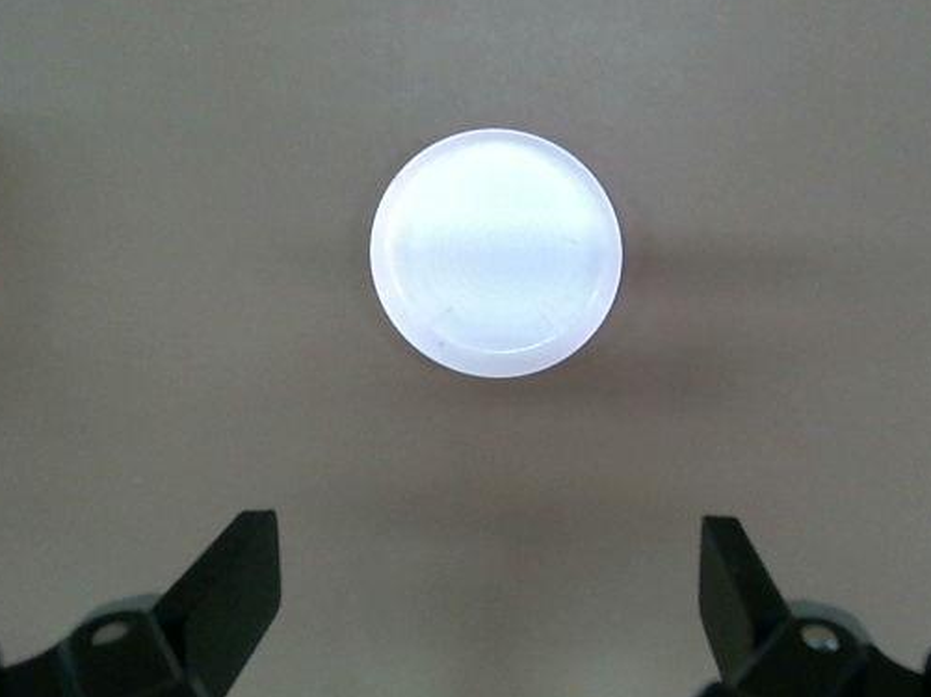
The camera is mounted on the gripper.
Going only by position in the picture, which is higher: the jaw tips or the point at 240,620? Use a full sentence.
In the picture, the jaw tips appear higher than the point at 240,620.
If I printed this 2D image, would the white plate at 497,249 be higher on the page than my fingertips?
Yes.
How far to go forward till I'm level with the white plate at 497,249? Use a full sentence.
In the pointing direction, the distance still to close between the jaws and the white plate at 497,249 is 38.6 centimeters.
